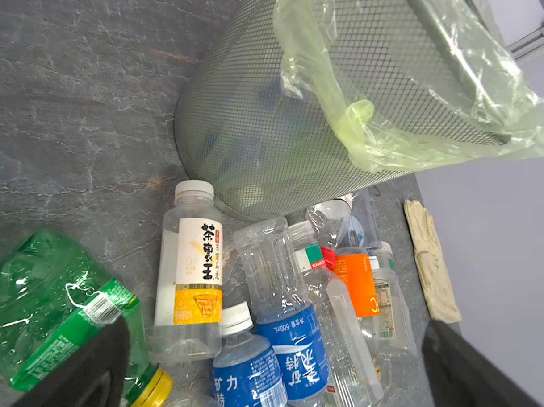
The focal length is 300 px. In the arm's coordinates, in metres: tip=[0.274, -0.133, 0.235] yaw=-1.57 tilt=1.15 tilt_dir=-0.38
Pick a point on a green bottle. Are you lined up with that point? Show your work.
Green bottle: pixel (40, 301)
Spot straight below the gripper: (85, 358)
Error right in the picture ≈ -0.045 m
Error up in the picture ≈ 0.030 m
Picture right, in the arm's axes = (cos(yaw), sin(yaw)) = (cos(-1.57), sin(-1.57)) = (0.001, -1.000)
Picture up, in the arm's axes = (-sin(yaw), cos(yaw)) = (1.000, 0.001)
Move = error right × picture right + error up × picture up = -0.045 × (0.001, -1.000) + 0.030 × (1.000, 0.001) = (0.030, 0.045) m
Goal = tip + move = (0.274, -0.133) + (0.030, 0.045) = (0.304, -0.088) m
Length of the move = √(0.030² + 0.045²) = 0.054 m
Lined up (within 0.02 m)? 0.054 ≥ 0.02, so no
